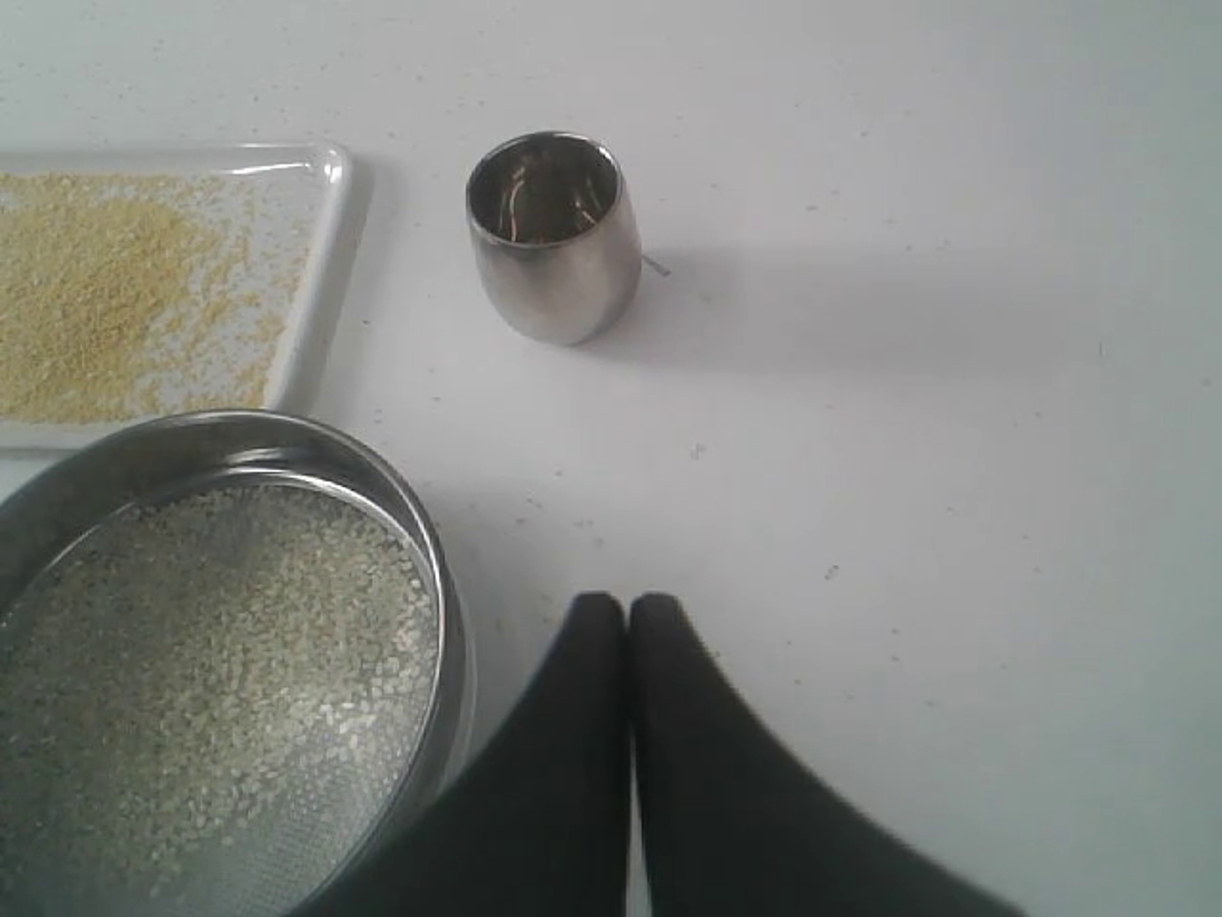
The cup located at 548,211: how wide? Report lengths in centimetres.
About 7.0 cm
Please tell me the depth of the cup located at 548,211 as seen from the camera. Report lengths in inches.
About 17.4 in
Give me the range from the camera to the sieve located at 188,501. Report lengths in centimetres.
About 35.5 cm
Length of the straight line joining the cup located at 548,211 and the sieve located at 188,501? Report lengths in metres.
About 0.201 m
